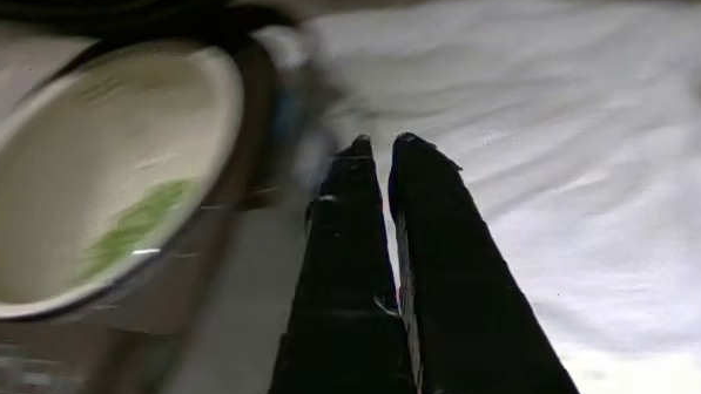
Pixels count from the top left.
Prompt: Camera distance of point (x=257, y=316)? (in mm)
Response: 464 mm.

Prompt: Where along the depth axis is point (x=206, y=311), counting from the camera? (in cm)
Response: 41.2 cm.

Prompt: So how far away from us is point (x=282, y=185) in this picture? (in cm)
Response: 46.9 cm.

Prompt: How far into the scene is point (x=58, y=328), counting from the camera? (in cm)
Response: 36.3 cm.

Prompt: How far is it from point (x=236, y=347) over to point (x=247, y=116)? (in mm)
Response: 139 mm.

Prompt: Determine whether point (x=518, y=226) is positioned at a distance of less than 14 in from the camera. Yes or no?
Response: No.

